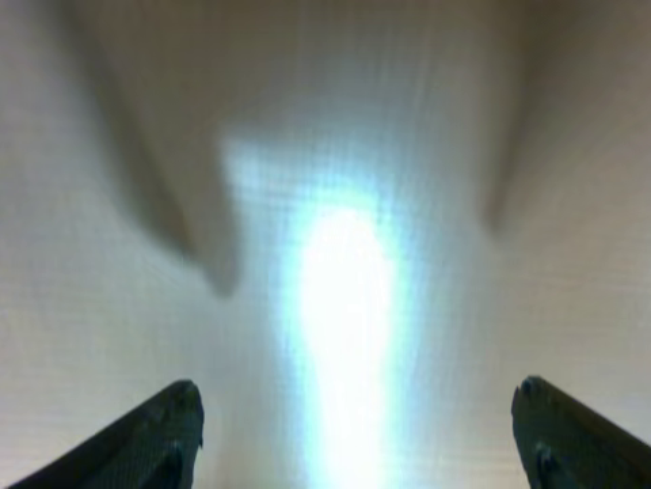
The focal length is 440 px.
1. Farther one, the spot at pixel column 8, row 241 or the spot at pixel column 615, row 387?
the spot at pixel column 615, row 387
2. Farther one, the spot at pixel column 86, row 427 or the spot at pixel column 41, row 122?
the spot at pixel column 86, row 427
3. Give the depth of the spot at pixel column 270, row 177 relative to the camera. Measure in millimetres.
96 mm
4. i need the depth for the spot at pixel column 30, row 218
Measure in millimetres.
101 mm
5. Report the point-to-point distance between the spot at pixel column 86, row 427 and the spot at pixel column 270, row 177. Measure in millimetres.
118 mm
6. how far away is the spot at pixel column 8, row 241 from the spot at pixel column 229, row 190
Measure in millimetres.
53 mm
